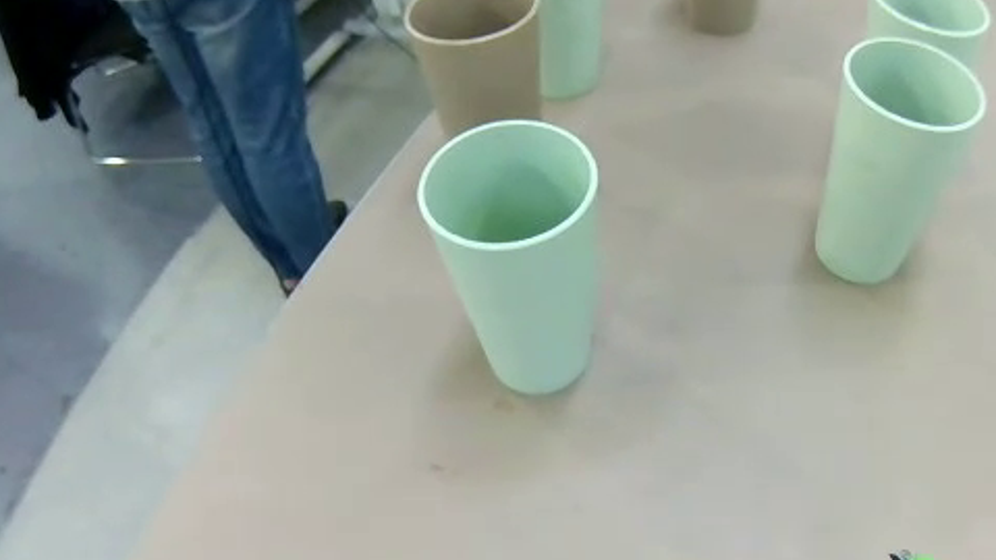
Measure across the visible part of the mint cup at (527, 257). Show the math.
Actual size ≈ 8.2 cm
Endpoints: (440, 257), (596, 257)
Size in the image = 596 - 440 = 156 px
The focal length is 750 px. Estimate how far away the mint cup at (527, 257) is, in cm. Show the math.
Distance from the camera = focal length × actual size / size in the image = 750 × 8.2 / 156 = 39.4 cm
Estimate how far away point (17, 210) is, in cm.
195.3
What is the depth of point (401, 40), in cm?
220.0
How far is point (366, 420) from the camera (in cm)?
47.5
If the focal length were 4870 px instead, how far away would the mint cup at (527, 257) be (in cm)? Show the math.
Distance from the camera = focal length × actual size / size in the image = 4870 × 8.2 / 156 = 256.0 cm
